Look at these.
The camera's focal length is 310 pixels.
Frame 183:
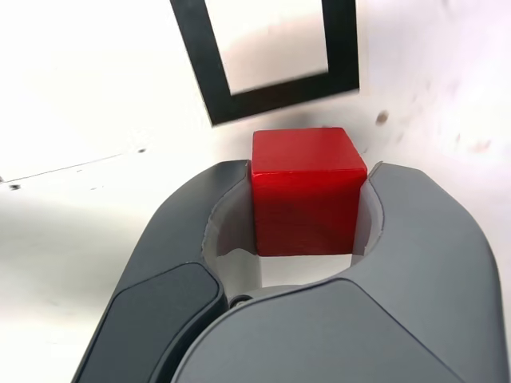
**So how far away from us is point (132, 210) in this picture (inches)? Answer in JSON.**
{"estimate_in": 10}

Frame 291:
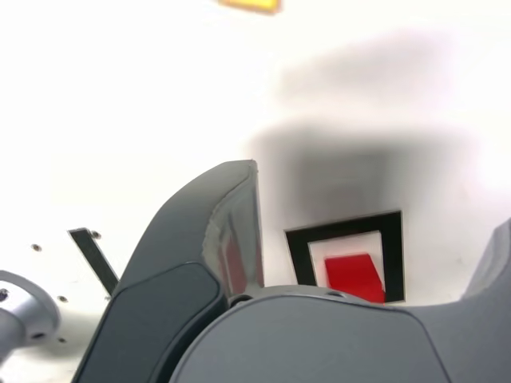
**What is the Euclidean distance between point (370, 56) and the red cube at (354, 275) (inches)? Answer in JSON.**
{"estimate_in": 6}

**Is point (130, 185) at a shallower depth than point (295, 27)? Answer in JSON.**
{"estimate": false}

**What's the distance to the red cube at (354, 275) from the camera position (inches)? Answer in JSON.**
{"estimate_in": 10}

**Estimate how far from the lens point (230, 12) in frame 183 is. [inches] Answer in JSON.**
{"estimate_in": 7}

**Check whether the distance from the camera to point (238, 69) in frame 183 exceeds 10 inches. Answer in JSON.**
{"estimate": false}

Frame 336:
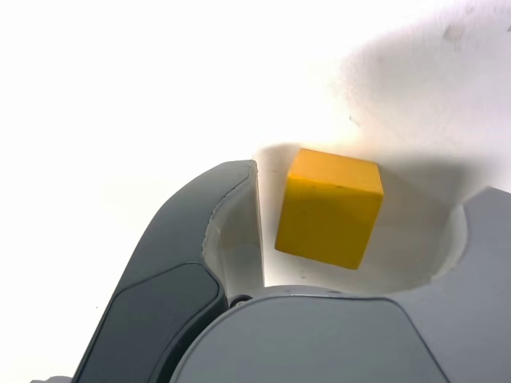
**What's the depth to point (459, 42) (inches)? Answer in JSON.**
{"estimate_in": 5}

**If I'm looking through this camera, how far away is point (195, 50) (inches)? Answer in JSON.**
{"estimate_in": 6}

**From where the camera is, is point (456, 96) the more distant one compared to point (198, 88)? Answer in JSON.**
{"estimate": false}

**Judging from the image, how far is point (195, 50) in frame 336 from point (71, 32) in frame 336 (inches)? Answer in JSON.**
{"estimate_in": 3}

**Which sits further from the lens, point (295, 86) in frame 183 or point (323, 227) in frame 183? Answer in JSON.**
{"estimate": "point (295, 86) in frame 183"}

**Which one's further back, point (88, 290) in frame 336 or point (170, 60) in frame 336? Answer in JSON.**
{"estimate": "point (88, 290) in frame 336"}

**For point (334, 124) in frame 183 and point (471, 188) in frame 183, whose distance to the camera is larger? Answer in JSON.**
{"estimate": "point (471, 188) in frame 183"}

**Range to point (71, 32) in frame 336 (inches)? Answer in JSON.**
{"estimate_in": 7}

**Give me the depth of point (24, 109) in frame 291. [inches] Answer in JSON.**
{"estimate_in": 9}

